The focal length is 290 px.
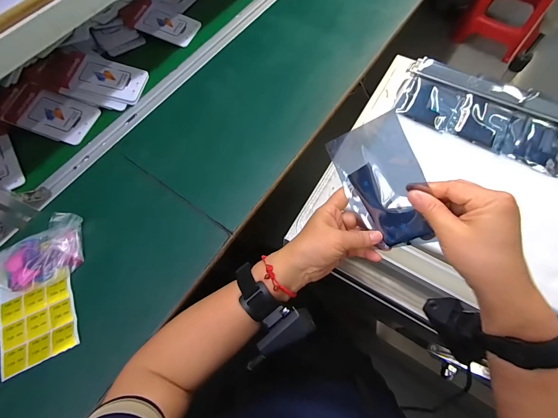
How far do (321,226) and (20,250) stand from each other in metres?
0.448

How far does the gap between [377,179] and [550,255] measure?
325 mm

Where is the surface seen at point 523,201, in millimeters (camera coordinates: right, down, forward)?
(392, -13, 494)

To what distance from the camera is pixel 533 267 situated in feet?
1.494

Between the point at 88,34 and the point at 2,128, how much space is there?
0.260 meters

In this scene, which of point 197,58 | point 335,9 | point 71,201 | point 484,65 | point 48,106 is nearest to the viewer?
point 71,201

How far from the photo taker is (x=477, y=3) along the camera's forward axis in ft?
4.857

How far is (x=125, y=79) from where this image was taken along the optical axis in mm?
558

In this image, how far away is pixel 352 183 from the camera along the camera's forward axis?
0.362 metres

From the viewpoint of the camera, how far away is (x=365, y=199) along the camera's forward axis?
1.176 feet

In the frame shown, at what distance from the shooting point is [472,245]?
27.0cm

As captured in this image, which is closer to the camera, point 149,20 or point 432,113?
point 432,113

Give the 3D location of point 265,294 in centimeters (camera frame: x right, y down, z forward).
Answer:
(-1.6, 9.8, 34.1)

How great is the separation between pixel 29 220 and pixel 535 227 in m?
0.805

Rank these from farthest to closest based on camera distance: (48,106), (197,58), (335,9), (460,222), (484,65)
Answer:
1. (484,65)
2. (335,9)
3. (197,58)
4. (48,106)
5. (460,222)

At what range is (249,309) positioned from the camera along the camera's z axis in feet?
1.113

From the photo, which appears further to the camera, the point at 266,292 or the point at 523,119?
the point at 523,119

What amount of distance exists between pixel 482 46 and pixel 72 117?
1889mm

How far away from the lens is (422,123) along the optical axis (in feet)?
1.777

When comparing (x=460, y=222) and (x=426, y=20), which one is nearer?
(x=460, y=222)

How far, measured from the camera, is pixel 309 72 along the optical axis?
599 millimetres

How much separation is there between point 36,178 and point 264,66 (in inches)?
18.81

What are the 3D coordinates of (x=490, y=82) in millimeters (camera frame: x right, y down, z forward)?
(387, -233, 549)
